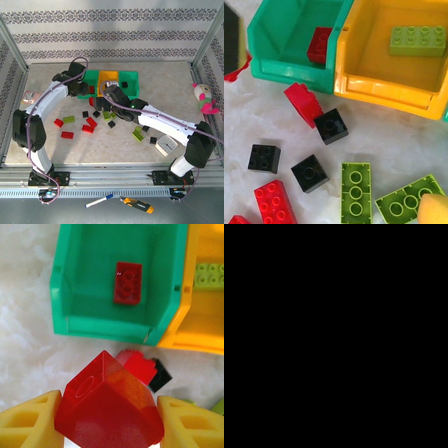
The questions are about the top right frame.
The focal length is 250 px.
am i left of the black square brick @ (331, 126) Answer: Yes.
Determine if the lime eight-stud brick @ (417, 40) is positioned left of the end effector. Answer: No.
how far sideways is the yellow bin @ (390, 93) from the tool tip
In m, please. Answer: Right by 0.095 m.
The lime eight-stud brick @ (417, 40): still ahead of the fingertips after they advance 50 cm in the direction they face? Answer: No.
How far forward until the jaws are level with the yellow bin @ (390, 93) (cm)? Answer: Approximately 18.8 cm.
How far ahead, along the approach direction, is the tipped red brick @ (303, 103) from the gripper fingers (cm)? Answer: Approximately 18.2 cm.
